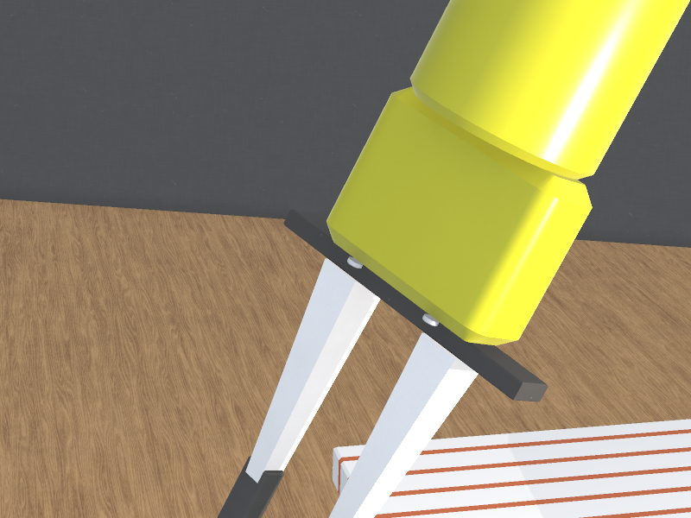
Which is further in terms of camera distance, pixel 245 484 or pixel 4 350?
pixel 4 350

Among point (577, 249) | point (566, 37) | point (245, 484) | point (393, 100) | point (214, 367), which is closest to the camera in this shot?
point (566, 37)

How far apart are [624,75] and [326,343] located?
0.124m

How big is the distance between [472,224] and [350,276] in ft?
0.167

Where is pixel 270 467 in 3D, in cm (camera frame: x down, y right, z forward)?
(6.7, -2.4, 48.5)

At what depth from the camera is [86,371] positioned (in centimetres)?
331.6

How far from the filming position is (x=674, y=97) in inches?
160.89

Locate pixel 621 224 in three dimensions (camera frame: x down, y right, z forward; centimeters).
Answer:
(-9.5, 76.9, 422.4)

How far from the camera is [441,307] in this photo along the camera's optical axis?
1.434ft

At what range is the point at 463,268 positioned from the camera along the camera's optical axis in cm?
43.4

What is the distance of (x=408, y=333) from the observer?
11.716ft

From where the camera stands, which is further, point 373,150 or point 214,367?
point 214,367

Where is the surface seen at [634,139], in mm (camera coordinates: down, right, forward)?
(-327, 789, 4139)

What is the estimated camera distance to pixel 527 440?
1137 mm

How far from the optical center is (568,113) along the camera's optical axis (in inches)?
16.44

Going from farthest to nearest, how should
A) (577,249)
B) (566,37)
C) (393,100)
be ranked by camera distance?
(577,249) > (393,100) > (566,37)

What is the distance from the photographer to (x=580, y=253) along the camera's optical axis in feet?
13.607

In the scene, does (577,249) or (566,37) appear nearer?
(566,37)

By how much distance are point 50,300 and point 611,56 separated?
3398 mm

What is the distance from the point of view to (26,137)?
4393mm

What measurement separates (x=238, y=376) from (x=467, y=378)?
2.883 m

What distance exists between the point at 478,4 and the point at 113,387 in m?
2.893

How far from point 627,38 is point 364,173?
0.092 m
